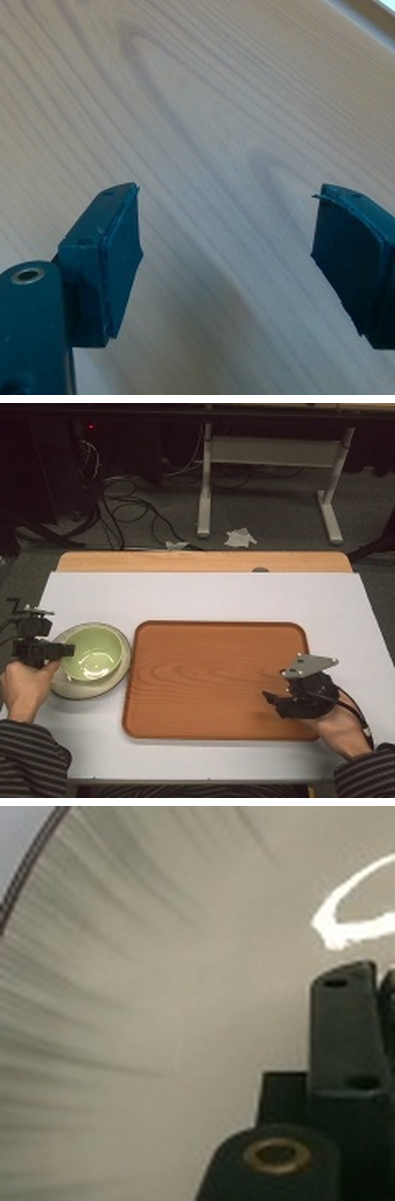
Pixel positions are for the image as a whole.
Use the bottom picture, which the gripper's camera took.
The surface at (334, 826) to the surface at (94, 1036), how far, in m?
0.06 metres

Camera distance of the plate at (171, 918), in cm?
14 centimetres

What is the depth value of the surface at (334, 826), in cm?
15 centimetres

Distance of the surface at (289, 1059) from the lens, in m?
0.14 metres

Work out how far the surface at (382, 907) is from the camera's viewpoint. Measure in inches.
6 inches

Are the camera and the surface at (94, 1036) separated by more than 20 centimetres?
no

